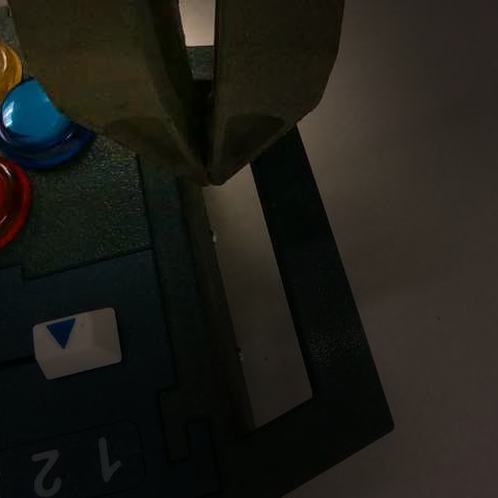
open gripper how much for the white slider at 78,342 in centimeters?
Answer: 1.4
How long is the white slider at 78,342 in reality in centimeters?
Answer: 2.0
